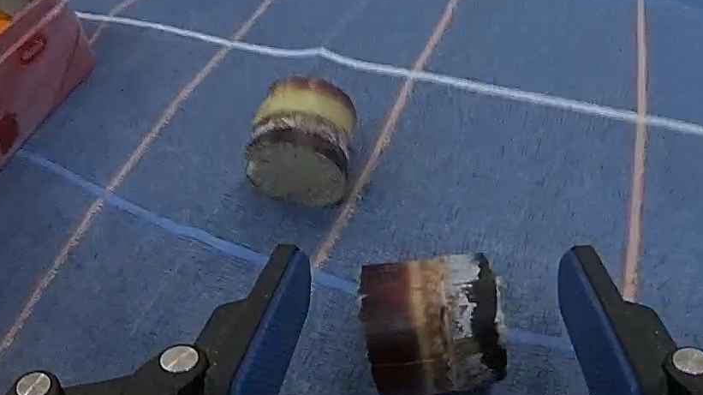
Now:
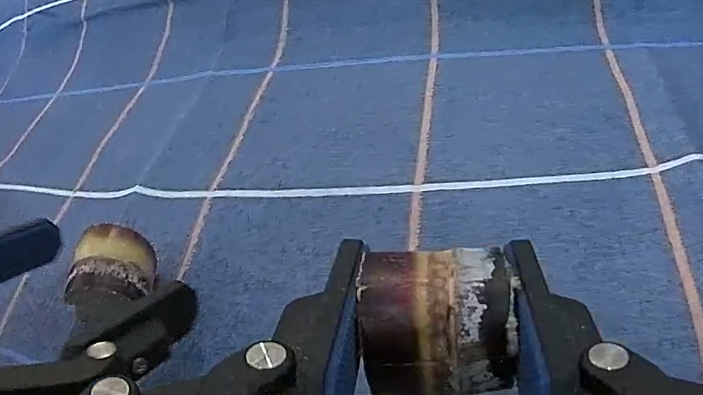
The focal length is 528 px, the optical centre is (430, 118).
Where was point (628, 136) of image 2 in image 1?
out of view
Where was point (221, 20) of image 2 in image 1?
out of view
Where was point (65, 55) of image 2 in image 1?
out of view
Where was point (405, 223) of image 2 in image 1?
[630, 149]
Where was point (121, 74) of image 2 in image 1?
out of view
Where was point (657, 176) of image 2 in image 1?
out of view
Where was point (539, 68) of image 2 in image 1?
out of view
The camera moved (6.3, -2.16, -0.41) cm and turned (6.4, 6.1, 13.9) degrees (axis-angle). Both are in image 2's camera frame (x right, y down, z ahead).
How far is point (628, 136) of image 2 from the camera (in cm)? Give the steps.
In image 1: out of view, so can't triangulate
Depth ≈ 20.0 cm
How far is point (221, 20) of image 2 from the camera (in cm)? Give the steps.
In image 1: out of view, so can't triangulate
Depth ≈ 30.2 cm
